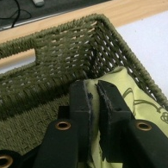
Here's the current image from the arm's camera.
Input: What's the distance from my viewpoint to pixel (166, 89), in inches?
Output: Roughly 13.6 inches from the viewpoint.
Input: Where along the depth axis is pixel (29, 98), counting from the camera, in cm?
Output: The camera is 28.1 centimeters from pixel (29, 98).
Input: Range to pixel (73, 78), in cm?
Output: I'd estimate 31.4 centimeters.
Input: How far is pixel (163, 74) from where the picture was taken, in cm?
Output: 36.1 centimeters.
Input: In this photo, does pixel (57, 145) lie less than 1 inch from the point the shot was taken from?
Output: no
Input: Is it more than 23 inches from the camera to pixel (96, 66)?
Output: no
